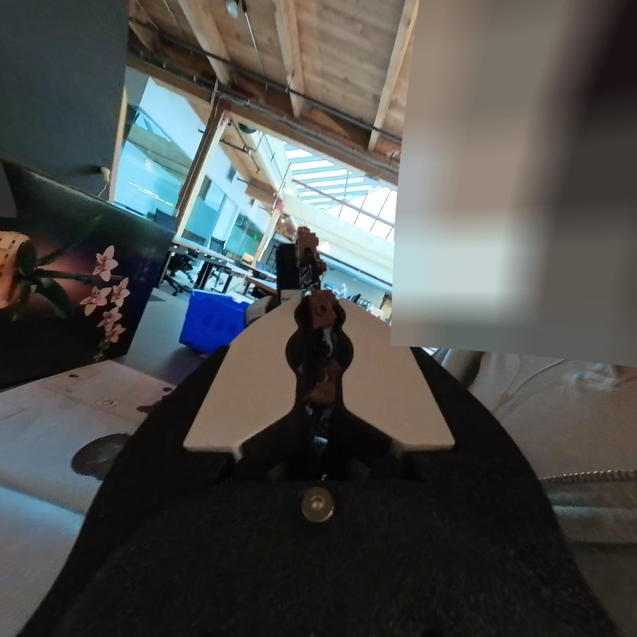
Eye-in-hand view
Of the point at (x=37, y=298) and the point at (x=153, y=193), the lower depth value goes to the point at (x=37, y=298).
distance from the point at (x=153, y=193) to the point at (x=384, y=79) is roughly 3.87 metres
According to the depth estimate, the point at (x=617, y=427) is 0.14 metres from the camera.
